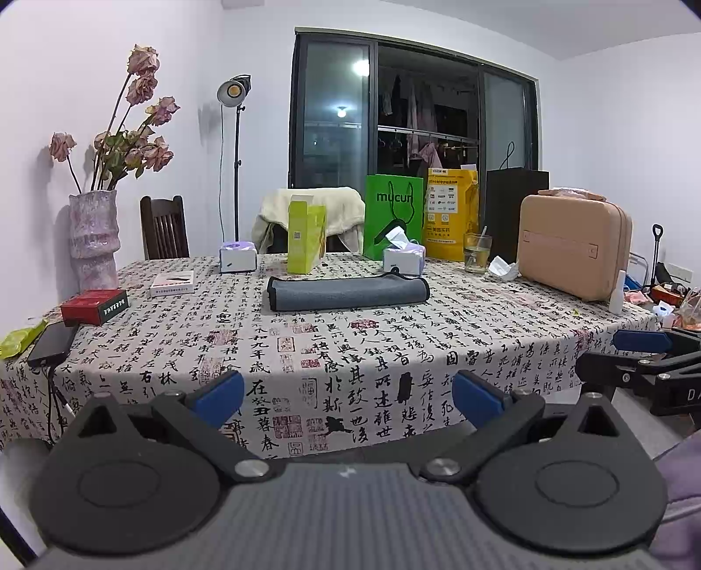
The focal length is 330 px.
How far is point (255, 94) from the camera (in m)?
2.018
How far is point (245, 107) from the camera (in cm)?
190.9
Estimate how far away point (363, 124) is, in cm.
238.7
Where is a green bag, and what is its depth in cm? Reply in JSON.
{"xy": [393, 214], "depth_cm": 101.0}
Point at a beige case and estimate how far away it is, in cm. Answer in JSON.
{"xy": [574, 245], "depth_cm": 63.2}
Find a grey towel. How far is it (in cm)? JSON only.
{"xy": [348, 291], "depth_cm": 58.1}
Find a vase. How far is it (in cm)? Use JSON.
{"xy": [93, 236], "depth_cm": 55.7}
